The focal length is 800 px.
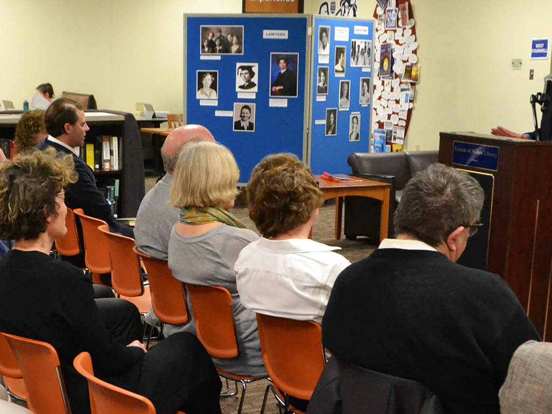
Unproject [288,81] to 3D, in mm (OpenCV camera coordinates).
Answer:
(136, -1410, 9015)

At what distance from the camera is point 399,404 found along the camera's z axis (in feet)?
6.60

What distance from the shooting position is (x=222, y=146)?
3438 mm

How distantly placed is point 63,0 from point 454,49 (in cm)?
603

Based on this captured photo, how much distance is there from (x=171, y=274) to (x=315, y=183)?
0.85m

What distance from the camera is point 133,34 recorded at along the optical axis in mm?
12962

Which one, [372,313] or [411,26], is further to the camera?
[411,26]

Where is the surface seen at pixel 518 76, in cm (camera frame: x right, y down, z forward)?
(318, -171, 1081)

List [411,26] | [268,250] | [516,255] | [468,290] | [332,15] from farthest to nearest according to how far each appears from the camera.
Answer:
1. [411,26]
2. [332,15]
3. [516,255]
4. [268,250]
5. [468,290]

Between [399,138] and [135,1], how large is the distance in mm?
4787

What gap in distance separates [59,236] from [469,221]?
1.35 metres

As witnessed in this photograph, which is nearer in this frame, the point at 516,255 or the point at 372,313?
the point at 372,313

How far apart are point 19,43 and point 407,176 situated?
7046 millimetres

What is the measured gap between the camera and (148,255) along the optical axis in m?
3.70

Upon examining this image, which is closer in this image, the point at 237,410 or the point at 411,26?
the point at 237,410

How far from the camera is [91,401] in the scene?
230 centimetres

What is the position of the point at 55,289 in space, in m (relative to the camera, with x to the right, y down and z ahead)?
(-0.67, 0.25, 2.38)

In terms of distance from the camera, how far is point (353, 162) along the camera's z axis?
7.85 m

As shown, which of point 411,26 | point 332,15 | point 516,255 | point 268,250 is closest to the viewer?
point 268,250

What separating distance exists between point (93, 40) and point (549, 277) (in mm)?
10350

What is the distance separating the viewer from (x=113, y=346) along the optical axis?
250 cm

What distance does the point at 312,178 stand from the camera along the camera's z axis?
2.90m

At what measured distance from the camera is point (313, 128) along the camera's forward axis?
30.3 feet
